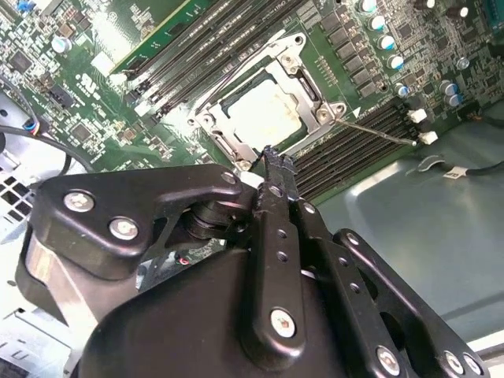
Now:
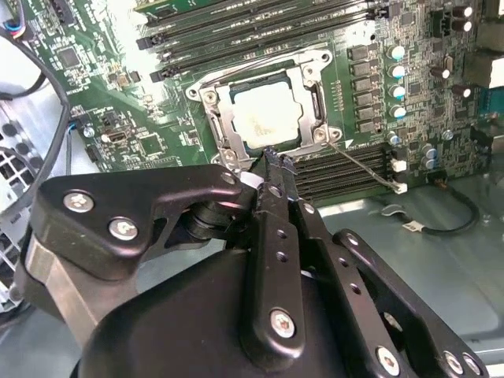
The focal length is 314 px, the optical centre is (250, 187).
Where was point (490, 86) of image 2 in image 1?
out of view
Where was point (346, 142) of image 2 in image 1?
[354, 111]
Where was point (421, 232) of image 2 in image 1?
[467, 176]
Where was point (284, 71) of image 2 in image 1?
[264, 69]
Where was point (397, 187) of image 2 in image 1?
[423, 138]
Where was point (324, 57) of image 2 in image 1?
[297, 40]
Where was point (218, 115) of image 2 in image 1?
[220, 133]
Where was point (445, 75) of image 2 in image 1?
[431, 4]
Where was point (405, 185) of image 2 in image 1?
[433, 133]
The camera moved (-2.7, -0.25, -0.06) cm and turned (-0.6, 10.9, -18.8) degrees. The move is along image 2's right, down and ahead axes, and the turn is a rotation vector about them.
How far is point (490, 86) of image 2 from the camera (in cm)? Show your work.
Same point in image 1: out of view, so can't triangulate
Depth ≈ 18.7 cm
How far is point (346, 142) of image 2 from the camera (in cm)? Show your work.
Same point in image 1: (354, 111)
Lens distortion: small
Corrected for the turn = (354, 111) rotated by (0.6, -10.9, 18.8) degrees = (310, 138)
Parallax in x = 310 - 346 = -36 px
Pixels from centre = 310 - 250 = 60 px
Depth = (focal length * move right - pixels from centre * move ahead) / parallax = (314 * (-2.7) - 60 * (-0.06)) / (-36) = (-847.8 - (-3.6)) / (-36) = -844.2 / (-36) = 23.5 cm
